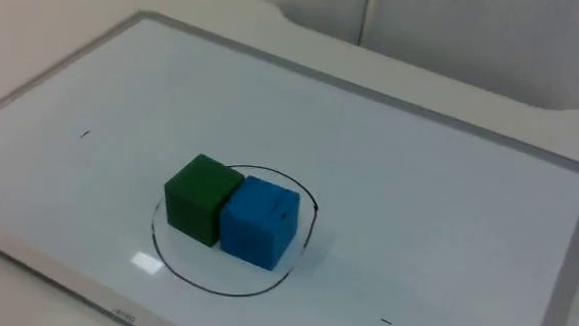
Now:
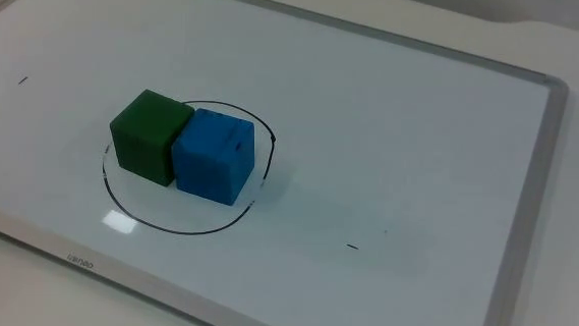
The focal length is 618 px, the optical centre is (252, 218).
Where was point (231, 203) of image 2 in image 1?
[271, 268]
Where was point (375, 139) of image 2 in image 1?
[416, 216]
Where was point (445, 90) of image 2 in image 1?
[487, 173]
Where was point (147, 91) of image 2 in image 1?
[201, 155]
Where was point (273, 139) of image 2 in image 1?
[316, 208]
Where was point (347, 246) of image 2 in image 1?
[381, 320]
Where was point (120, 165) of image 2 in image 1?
[169, 223]
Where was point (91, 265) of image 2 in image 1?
[133, 318]
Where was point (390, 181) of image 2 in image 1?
[427, 260]
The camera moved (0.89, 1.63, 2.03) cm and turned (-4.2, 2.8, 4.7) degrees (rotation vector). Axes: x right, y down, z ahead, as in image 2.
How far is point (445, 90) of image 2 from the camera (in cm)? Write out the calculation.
In image 1: (487, 173)
Lens distortion: small
Corrected for the turn = (487, 173) rotated by (4.2, -2.8, -4.7) degrees = (449, 111)
Shift in y = 111 - 90 = 21 px
Pixels from centre = 111 - 218 = -107 px
Depth = (focal length × move down - pixels from centre × move ahead) / shift = (618 × 1.63 - (-107) × 2.03) / 21 = (1007.34 - (-217.21)) / 21 = 1224.55 / 21 = 58.3 cm
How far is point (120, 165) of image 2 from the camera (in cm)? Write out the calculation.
In image 1: (169, 223)
Lens distortion: small
Corrected for the turn = (169, 223) rotated by (4.2, -2.8, -4.7) degrees = (137, 186)
Shift in y = 186 - 165 = 21 px
Pixels from centre = 186 - 218 = -32 px
Depth = (focal length × move down - pixels from centre × move ahead) / shift = (618 × 1.63 - (-32) × 2.03) / 21 = (1007.34 - (-64.96)) / 21 = 1072.3 / 21 = 51.1 cm
